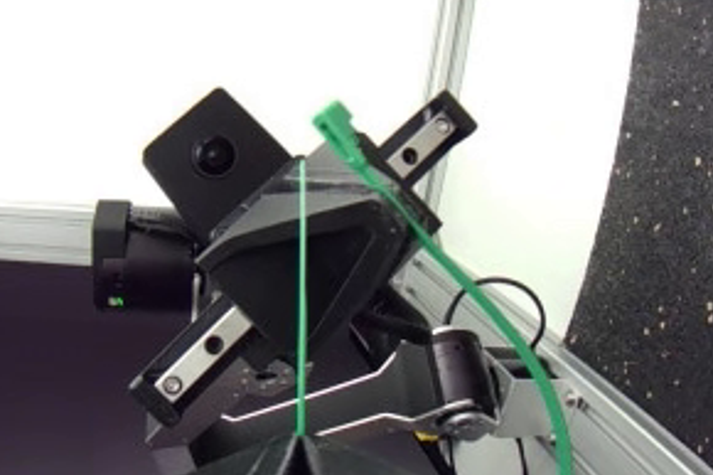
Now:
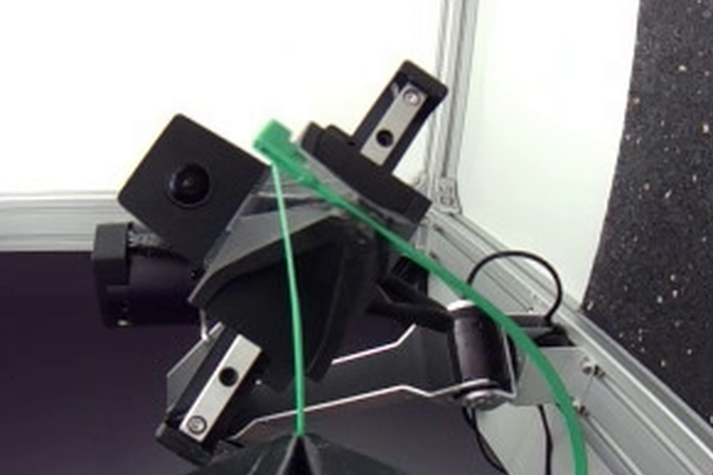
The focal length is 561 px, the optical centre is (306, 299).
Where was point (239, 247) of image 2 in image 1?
[260, 219]
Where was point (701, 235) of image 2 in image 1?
[691, 266]
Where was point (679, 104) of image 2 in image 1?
[671, 138]
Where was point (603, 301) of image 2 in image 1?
[587, 334]
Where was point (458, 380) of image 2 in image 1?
[441, 402]
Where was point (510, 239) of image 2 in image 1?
[491, 272]
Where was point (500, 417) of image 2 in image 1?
[478, 451]
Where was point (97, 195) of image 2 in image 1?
[75, 208]
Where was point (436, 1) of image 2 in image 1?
[427, 35]
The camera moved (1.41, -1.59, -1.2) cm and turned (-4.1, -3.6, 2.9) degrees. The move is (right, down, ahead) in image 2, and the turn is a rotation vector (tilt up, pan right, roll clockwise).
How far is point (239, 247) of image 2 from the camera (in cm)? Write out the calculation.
Match in image 1: (260, 219)
Lens distortion: small
Corrected for the turn = (260, 219) rotated by (4.1, 3.6, -2.9) degrees = (290, 179)
Shift in y = 179 − 247 = -68 px
Pixels from centre = 179 − 299 = -120 px
Depth = (focal length × move down − pixels from centre × move ahead) ÷ shift = (561 × (-1.59) − (-120) × (-1.2)) ÷ (-68) = (-891.99 − 144) ÷ (-68) = -1035.99 ÷ (-68) = 15.2 cm
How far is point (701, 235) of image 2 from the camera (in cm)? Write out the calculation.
Match in image 1: (691, 266)
Lens distortion: too large to triangulate
Estimated depth ≈ 32.8 cm
